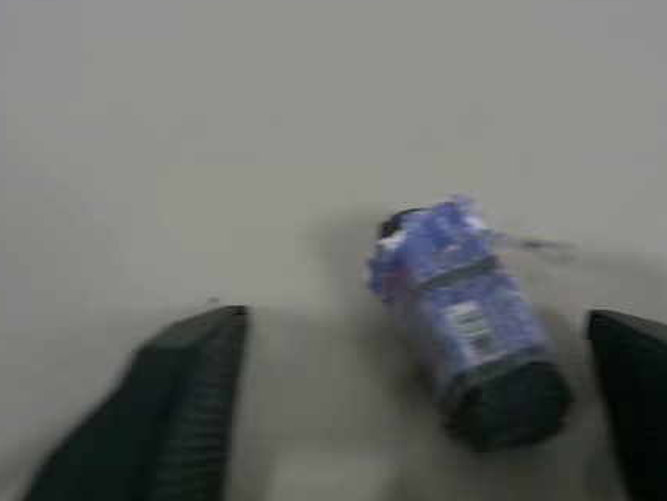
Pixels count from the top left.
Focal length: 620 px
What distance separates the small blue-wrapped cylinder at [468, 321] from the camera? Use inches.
about 3.5in
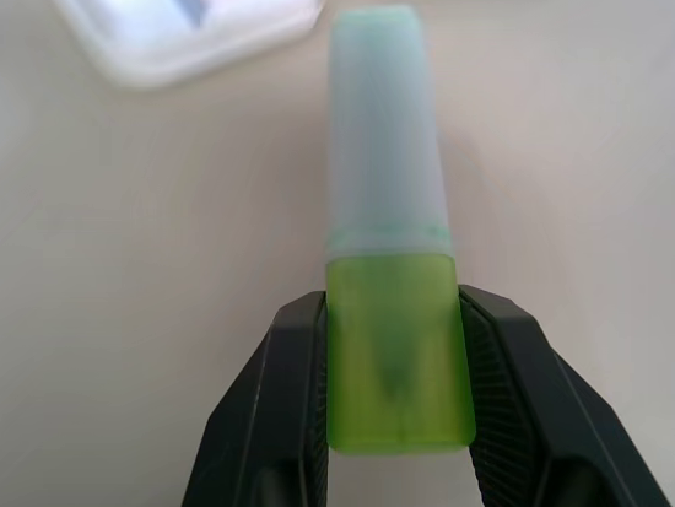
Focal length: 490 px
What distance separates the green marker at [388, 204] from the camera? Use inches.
about 3.6in
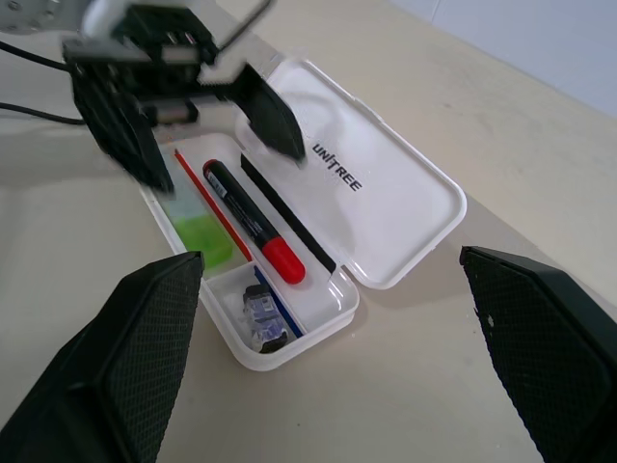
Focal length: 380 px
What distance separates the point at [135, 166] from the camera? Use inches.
about 7.1in
